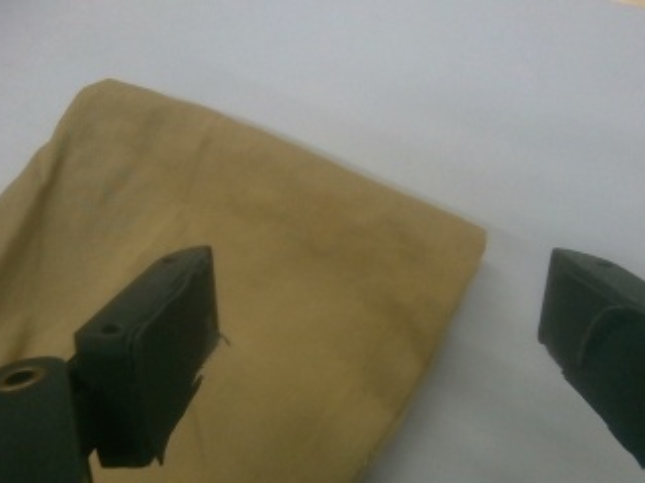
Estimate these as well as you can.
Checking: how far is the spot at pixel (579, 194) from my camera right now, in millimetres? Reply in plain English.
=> Relative to the camera, the spot at pixel (579, 194) sits at a depth of 161 millimetres.
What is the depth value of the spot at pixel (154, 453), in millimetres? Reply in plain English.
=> The z-distance from the camera to the spot at pixel (154, 453) is 70 millimetres.
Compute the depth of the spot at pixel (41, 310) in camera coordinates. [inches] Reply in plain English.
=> The distance between the lens and the spot at pixel (41, 310) is 6.6 inches.
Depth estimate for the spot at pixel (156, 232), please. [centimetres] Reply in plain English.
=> In camera coordinates, the spot at pixel (156, 232) has a depth of 17.1 centimetres.
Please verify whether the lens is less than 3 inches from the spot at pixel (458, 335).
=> No
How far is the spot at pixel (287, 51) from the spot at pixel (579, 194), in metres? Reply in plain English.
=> Between the spot at pixel (287, 51) and the spot at pixel (579, 194), the distance is 0.155 metres.
